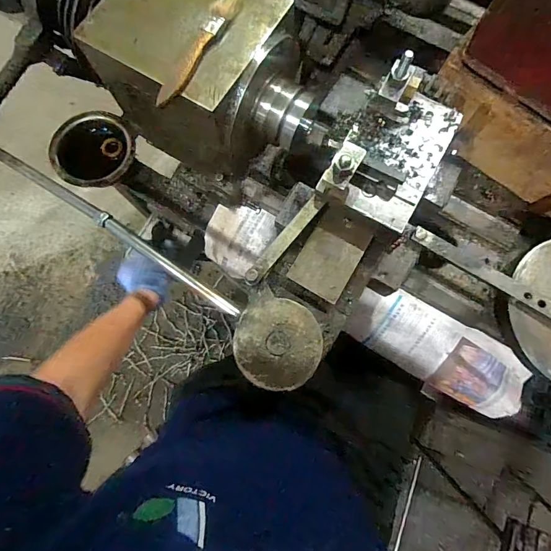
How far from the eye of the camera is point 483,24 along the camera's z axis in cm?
43.4

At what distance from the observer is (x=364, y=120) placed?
0.444 m

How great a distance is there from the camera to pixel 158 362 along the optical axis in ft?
4.314

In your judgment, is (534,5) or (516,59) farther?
(516,59)

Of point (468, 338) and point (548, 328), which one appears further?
point (468, 338)

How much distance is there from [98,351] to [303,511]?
34.9 centimetres

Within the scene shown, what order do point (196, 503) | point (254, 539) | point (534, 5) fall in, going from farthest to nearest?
point (254, 539)
point (534, 5)
point (196, 503)

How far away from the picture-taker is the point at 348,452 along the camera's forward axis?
572 millimetres

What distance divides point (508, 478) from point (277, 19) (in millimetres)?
1340

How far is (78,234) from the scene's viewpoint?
1.415 metres

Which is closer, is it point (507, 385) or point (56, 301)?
point (507, 385)

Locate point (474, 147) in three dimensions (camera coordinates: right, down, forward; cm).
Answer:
(32.9, -21.3, 60.4)

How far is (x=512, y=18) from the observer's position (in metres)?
0.409

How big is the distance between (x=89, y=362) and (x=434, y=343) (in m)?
0.472

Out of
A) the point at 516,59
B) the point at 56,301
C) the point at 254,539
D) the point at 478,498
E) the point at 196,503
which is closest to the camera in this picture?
the point at 196,503

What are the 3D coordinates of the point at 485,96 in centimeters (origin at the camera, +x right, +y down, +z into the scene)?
(29.8, -25.5, 51.1)

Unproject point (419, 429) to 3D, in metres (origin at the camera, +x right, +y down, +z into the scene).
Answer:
(0.480, 0.507, 1.300)

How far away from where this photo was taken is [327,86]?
2.275 ft

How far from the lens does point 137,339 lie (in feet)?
4.323

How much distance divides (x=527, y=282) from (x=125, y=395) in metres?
1.210

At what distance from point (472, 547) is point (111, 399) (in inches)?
46.11

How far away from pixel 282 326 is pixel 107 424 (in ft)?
3.491

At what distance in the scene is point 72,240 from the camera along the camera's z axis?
141.6 cm
